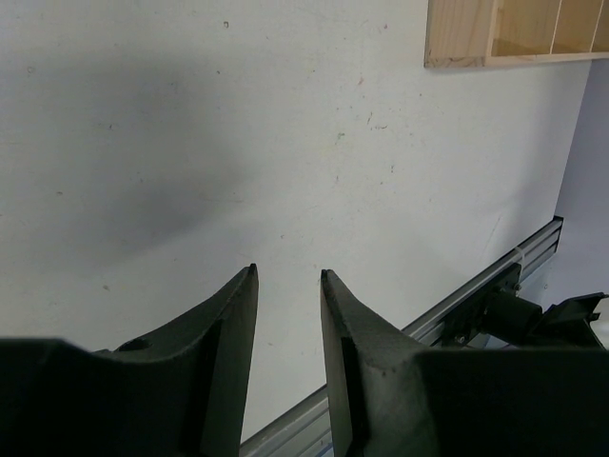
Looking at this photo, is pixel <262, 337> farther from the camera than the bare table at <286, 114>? Yep.
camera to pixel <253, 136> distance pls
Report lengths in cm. It's roughly 21.1 centimetres from the lens.
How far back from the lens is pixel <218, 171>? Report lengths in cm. Looks like 20.3 centimetres.
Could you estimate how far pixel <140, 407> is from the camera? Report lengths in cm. Depth: 5.4 centimetres.
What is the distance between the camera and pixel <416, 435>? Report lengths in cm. The depth is 3.9 centimetres.
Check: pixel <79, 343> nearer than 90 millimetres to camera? Nope.
